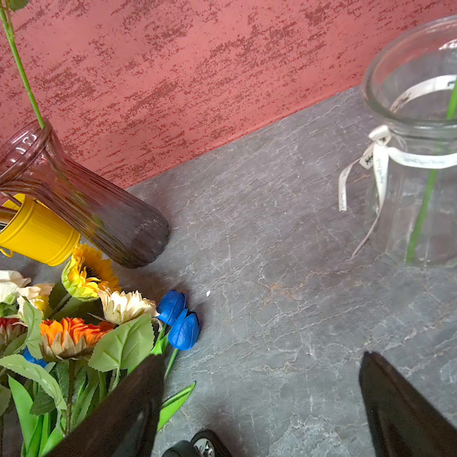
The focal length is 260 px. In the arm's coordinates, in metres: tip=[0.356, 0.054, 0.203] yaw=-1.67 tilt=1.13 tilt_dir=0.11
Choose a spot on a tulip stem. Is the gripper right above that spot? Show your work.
Tulip stem: pixel (175, 351)
Going straight down, the gripper lands at: (341, 400)
Error right in the picture ≈ -0.186 m
Error up in the picture ≈ 0.049 m
Picture right, in the arm's axes = (cos(yaw), sin(yaw)) = (cos(-1.67), sin(-1.67)) = (-0.099, -0.995)
Picture up, in the arm's axes = (-sin(yaw), cos(yaw)) = (0.995, -0.099)
Move = error right * picture right + error up * picture up = -0.186 * (-0.099, -0.995) + 0.049 * (0.995, -0.099) = (0.067, 0.180) m
Target = tip + move = (0.356, 0.054) + (0.067, 0.180) = (0.423, 0.234) m
Distance to move = sqrt(0.067^2 + 0.180^2) = 0.192 m
Lined up (within 0.02 m)? 0.192 >= 0.02, so no
